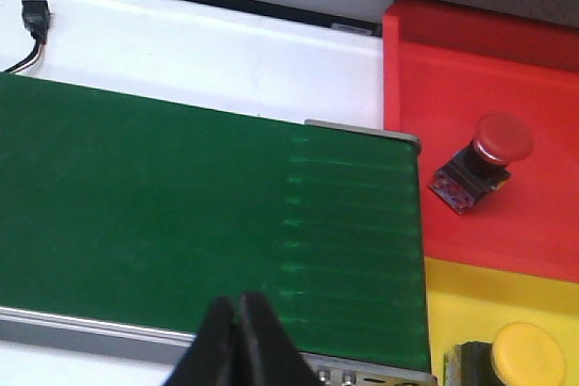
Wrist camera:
(1) Drag the red button located at column 501, row 141 horizontally toward the nearest side edge of the frame. Which of its sides is at the back, left or right?
A) right B) left
Solution: B
(2) To get the red tray located at column 459, row 64 out of the picture by the shortest sideways route, do I slide it left or right?
A) left B) right
Solution: B
